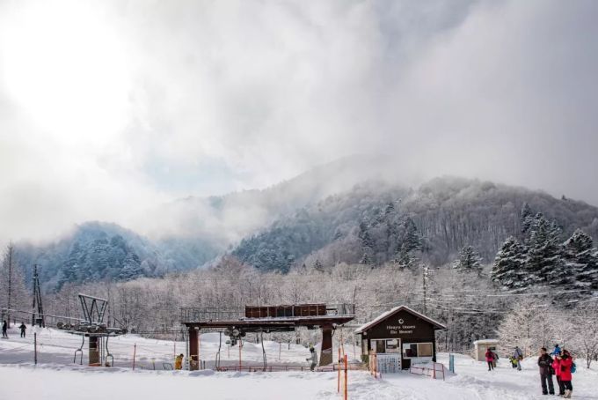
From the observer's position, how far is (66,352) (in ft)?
135

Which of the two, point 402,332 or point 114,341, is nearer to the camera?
point 402,332

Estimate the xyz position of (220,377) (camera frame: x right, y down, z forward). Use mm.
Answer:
(-4230, 9524, 24797)

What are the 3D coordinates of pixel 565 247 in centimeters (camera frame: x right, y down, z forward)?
(4317, 761, 7462)

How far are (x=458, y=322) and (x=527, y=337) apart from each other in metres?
19.2

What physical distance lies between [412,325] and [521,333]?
3246 cm

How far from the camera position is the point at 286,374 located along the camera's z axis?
2664 cm

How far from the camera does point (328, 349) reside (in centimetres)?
3834

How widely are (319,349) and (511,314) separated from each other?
105 feet

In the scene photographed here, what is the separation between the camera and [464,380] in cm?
2583

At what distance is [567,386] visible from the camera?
61.5ft

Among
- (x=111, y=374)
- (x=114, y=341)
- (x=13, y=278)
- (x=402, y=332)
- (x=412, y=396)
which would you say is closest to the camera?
(x=412, y=396)

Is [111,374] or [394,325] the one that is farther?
[394,325]

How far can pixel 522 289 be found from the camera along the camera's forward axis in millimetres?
71688

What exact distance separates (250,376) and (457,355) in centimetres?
3488

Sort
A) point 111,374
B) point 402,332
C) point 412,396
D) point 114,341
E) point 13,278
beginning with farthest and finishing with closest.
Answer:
point 13,278
point 114,341
point 402,332
point 111,374
point 412,396

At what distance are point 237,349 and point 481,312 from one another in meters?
39.7

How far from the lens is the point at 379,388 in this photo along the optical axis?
20.9 m

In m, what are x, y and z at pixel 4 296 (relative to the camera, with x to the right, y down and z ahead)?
(-47.78, 15.64, 74.94)

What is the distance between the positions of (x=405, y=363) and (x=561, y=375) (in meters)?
16.2

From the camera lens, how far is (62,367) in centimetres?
2711

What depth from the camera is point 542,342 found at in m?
56.9

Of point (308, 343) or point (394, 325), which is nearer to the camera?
point (394, 325)
